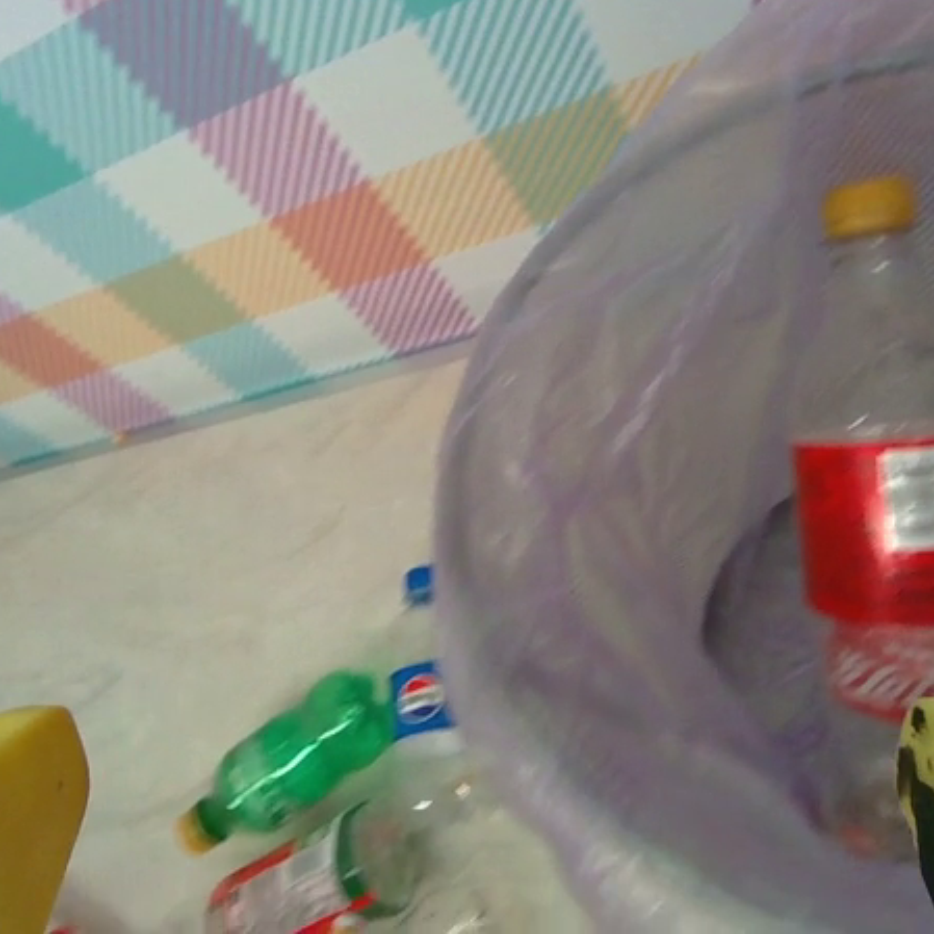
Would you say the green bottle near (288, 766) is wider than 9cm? nope
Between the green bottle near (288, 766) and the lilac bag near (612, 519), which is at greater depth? green bottle
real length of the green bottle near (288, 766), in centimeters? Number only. 16.2
